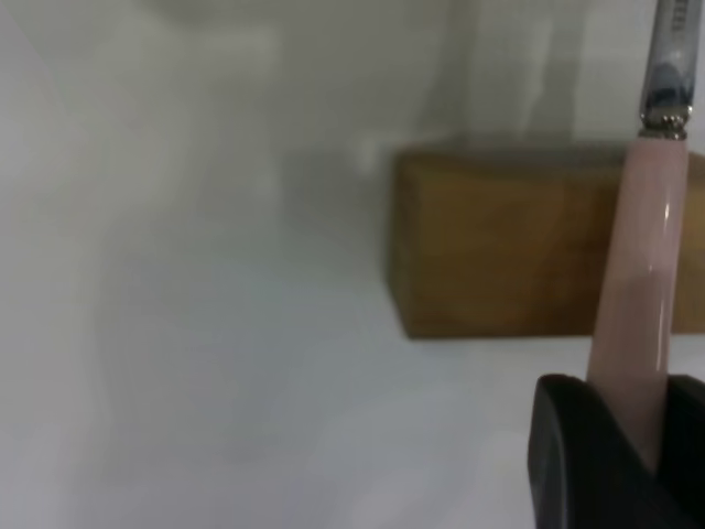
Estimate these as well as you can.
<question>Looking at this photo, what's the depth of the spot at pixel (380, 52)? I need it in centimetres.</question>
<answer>14.1</answer>
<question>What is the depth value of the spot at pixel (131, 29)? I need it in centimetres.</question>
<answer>13.4</answer>
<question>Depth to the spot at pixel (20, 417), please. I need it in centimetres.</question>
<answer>15.7</answer>
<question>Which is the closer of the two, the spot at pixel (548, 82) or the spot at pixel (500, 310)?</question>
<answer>spot at pixel (500, 310)</answer>
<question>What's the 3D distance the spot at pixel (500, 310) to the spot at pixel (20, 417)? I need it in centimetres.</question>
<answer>11.2</answer>
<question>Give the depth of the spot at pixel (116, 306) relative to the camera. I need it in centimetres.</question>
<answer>15.1</answer>
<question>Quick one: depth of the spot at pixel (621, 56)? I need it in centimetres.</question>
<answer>14.4</answer>
